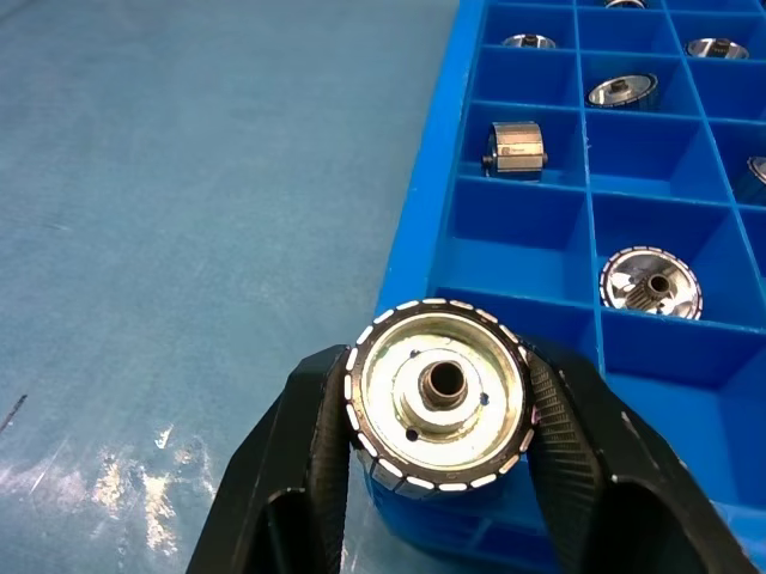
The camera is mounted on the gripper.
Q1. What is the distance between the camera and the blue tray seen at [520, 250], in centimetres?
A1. About 20 centimetres from the camera.

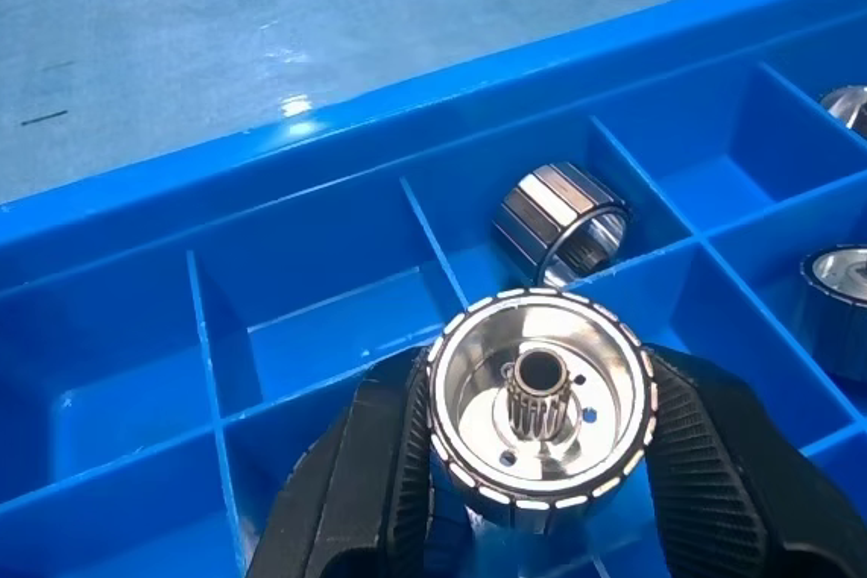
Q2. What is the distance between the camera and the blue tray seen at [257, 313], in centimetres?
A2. About 16 centimetres from the camera.

